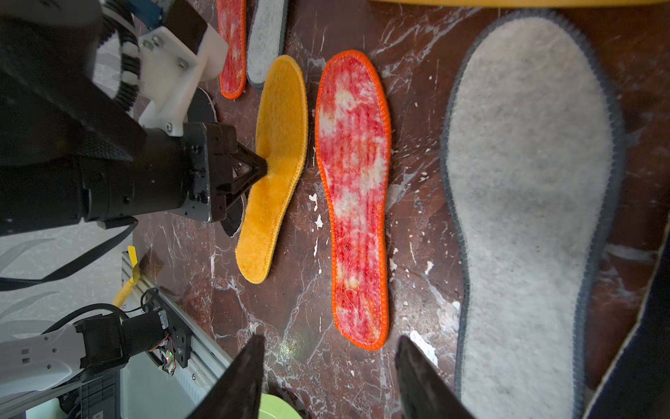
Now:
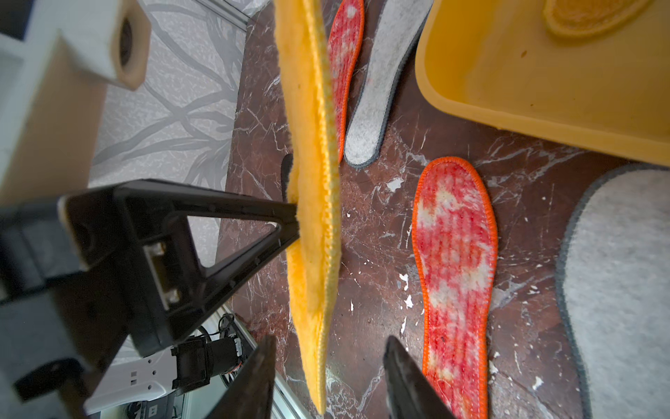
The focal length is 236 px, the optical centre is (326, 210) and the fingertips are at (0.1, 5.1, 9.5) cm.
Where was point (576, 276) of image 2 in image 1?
[456, 149]
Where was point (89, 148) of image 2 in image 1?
out of view
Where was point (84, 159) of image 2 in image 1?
out of view
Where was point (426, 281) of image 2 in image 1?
[330, 193]
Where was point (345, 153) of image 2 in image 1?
[248, 73]
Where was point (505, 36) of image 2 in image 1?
out of view
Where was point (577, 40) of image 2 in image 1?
out of view
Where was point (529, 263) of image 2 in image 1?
[420, 149]
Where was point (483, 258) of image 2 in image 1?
[378, 152]
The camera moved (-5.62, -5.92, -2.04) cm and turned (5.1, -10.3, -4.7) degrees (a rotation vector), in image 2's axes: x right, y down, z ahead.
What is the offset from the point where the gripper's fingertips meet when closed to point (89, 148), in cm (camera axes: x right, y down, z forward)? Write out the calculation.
Same point in image 1: out of view, so can't triangulate
Estimated depth ≈ 9.7 cm
Right of the camera ≈ -9.8 cm
Down from the camera ≈ -2.4 cm
Offset = (right, down, depth) − fingertips = (-9.8, -2.4, 9.7) − (0.1, 5.1, 9.5) = (-9.9, -7.5, 0.2) cm
Would closing now pinch that exact spot? no
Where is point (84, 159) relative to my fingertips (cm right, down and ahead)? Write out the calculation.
Same point in image 1: out of view, so can't triangulate
Estimated depth ≈ 9.6 cm
Right of the camera = (x − centre x) × depth ÷ focal length = (84 − 326) × 9.6 ÷ 236 = -9.8 cm
Down from the camera = (y − centre y) × depth ÷ focal length = (159 − 210) × 9.6 ÷ 236 = -2.1 cm
Offset = (right, down, depth) − fingertips = (-9.8, -2.1, 9.6) − (0.1, 5.1, 9.5) = (-9.9, -7.2, 0.1) cm
Would closing now pinch that exact spot? no
